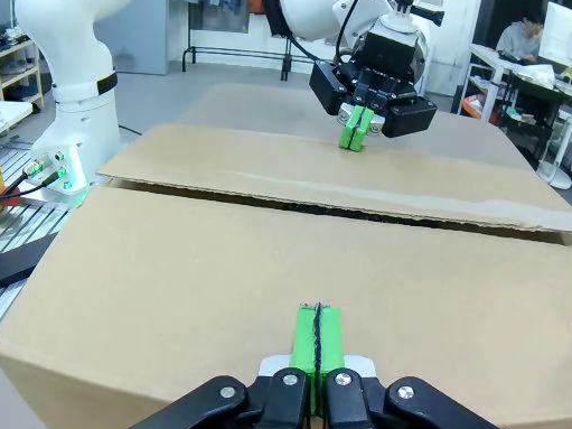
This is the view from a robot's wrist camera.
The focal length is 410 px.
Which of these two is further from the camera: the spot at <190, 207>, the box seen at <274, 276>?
The spot at <190, 207>
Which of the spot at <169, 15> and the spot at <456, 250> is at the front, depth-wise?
The spot at <456, 250>
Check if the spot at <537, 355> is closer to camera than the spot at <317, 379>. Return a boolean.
False
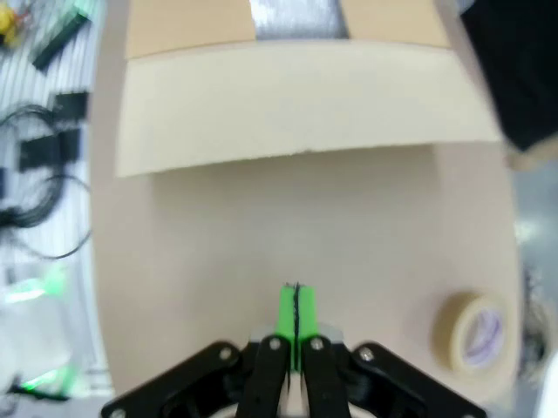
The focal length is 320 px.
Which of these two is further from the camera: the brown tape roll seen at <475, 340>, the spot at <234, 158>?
The brown tape roll seen at <475, 340>
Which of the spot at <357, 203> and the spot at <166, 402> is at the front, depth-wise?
The spot at <166, 402>
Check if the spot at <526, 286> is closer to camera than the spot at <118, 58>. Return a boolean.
False
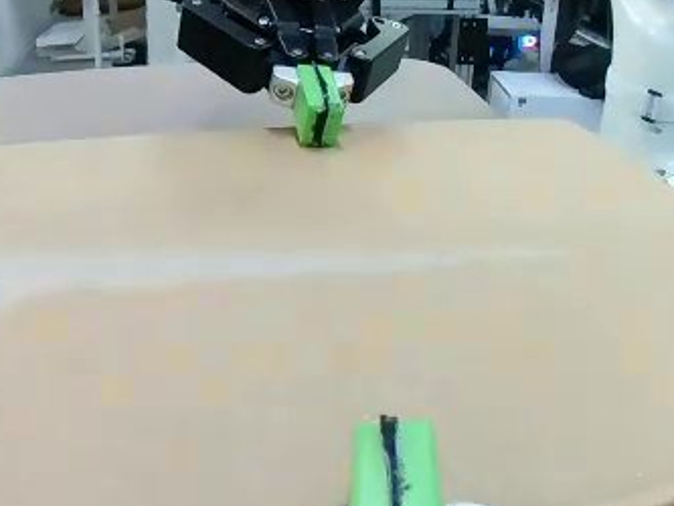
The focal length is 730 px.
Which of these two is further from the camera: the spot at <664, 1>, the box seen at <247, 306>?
The spot at <664, 1>
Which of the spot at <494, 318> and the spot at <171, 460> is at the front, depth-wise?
The spot at <171, 460>
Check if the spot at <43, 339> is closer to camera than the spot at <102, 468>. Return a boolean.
False
